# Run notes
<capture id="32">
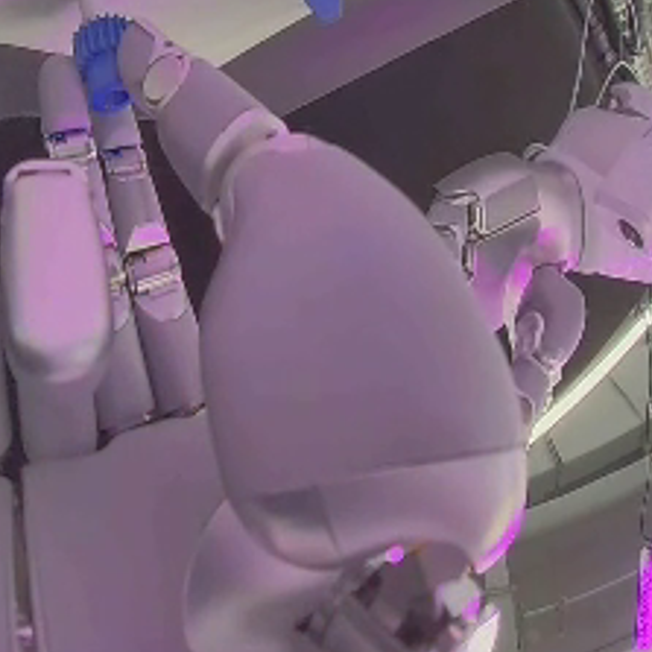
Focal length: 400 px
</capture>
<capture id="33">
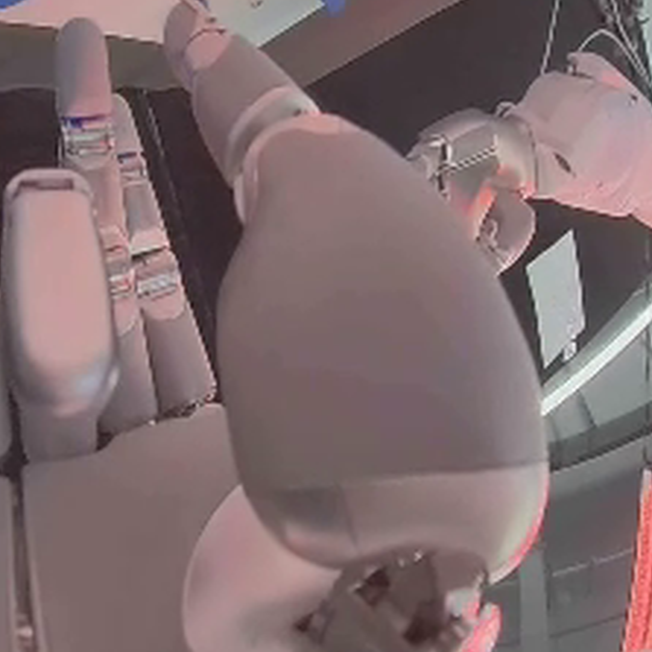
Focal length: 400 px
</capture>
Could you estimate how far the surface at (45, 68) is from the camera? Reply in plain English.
Estimated at 6.8 inches.
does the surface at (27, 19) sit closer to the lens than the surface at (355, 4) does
Yes
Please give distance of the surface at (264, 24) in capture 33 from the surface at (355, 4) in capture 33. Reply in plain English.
It's about 4.7 inches.
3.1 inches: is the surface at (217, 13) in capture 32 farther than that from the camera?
Yes
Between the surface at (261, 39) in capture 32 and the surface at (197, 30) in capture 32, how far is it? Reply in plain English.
Close to 2.8 inches.
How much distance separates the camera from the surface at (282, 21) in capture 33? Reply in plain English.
Looks like 12.1 inches.
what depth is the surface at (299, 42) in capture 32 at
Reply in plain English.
The depth is 11.2 inches.
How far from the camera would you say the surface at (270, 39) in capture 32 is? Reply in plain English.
I'd say 9.8 inches.
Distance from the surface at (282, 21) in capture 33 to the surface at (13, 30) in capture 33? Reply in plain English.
About 9.7 inches.
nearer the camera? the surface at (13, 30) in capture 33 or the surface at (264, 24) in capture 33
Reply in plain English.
The surface at (13, 30) in capture 33 is closer.
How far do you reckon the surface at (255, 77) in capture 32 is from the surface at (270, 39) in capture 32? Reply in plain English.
3.6 inches or so.
